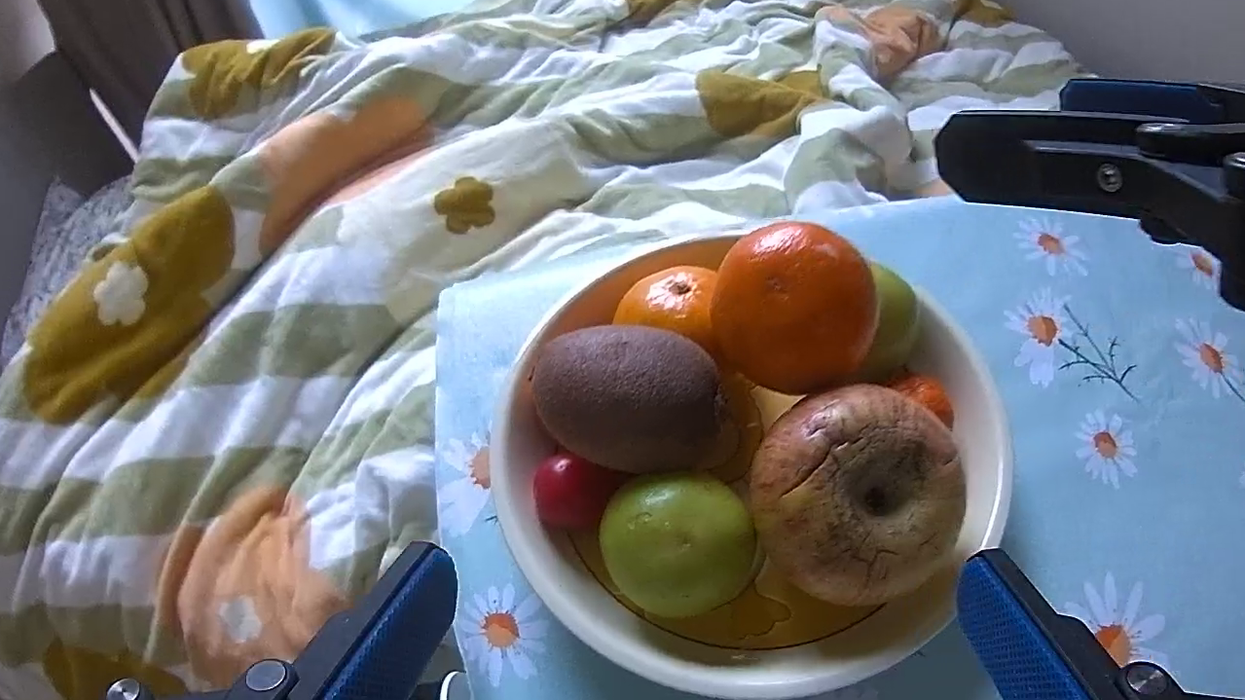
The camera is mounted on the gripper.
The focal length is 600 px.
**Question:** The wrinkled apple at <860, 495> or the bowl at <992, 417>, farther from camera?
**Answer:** The bowl, by depth.

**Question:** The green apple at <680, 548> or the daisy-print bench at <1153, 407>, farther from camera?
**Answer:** The daisy-print bench, by depth.

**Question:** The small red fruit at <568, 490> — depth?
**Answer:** That's 20.5 cm.

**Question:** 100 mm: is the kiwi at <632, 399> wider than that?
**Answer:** No

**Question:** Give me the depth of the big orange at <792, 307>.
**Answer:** Estimated at 18.5 cm.

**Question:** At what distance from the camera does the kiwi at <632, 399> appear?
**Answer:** Looks like 18.4 cm.

